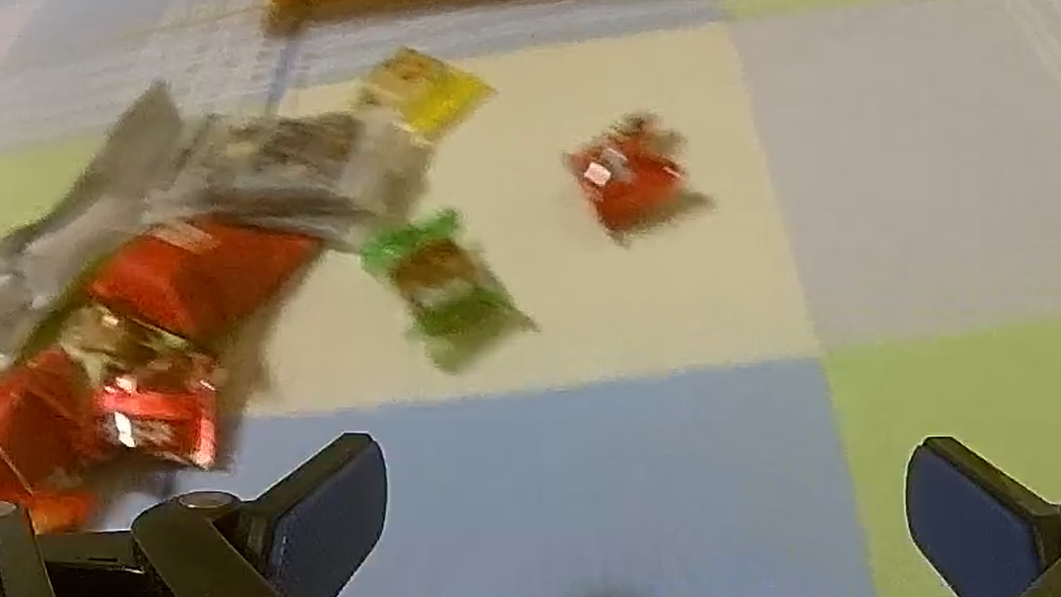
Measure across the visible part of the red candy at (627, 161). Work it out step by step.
True size ≈ 2.8 cm
Edges: (610, 130), (658, 216)
Apparent size = sqrt((658 - 610)^2 + (216 - 130)^2) = 98 px
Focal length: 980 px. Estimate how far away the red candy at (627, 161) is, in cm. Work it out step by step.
Depth = focal length * true size / apparent size = 980 * 2.8 / 98 = 28.0 cm
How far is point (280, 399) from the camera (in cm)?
24.4
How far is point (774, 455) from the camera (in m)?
0.214
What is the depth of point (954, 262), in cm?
24.4
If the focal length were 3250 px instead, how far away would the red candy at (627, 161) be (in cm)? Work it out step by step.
Depth = focal length * true size / apparent size = 3250 * 2.8 / 98 = 92.9 cm
